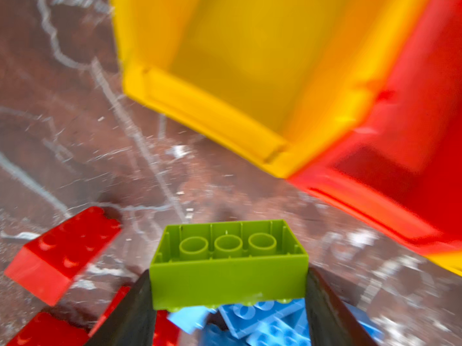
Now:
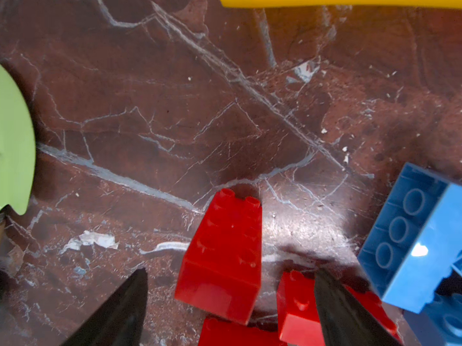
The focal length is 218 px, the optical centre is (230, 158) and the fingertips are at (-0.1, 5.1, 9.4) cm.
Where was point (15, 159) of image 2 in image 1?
out of view
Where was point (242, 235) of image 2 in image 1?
[82, 245]
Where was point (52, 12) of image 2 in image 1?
[9, 21]
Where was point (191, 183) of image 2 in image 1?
[72, 193]
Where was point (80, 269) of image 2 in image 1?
out of view
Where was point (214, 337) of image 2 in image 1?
[38, 327]
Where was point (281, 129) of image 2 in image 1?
[153, 180]
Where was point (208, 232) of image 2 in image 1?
[54, 234]
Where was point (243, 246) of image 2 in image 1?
[77, 252]
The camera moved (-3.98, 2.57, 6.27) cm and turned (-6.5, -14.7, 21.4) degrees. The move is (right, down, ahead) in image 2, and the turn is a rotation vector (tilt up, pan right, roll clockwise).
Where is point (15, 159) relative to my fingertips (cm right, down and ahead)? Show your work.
Same point in image 1: out of view, so can't triangulate
Depth ≈ 15.5 cm
Right of the camera = (x - centre x) * depth / focal length = (15 - 230) * 15.5 / 218 = -15.3 cm
Down from the camera = (y - centre y) * depth / focal length = (159 - 158) * 15.5 / 218 = 0.1 cm
Offset = (right, down, depth) - fingertips = (-15.3, 0.1, 15.5) - (-0.1, 5.1, 9.4) = (-15.2, -5.0, 6.1) cm
If I closed now, would that point be between the fingertips? no
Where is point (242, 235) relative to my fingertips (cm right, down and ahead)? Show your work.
Same point in image 1: (82, 245)
Lens distortion: small
With the camera's turn undone = (82, 245) rotated by (6.5, 14.7, -21.4) degrees = (186, 242)
Parallax in x = 186 - 242 = -56 px
Pixels from centre = 186 - 230 = -44 px
Depth = (focal length * move right - pixels from centre * move ahead) / parallax = (218 * (-3.98) - (-44) * 6.27) / (-56) = (-867.64 - (-275.88)) / (-56) = -591.76 / (-56) = 10.6 cm
Right of the camera ≈ 0.6 cm
Down from the camera ≈ 3.5 cm
Offset = (right, down, depth) - fingertips = (0.6, 3.5, 10.6) - (-0.1, 5.1, 9.4) = (0.7, -1.6, 1.2) cm
If I closed now, would that point be between the fingertips? no
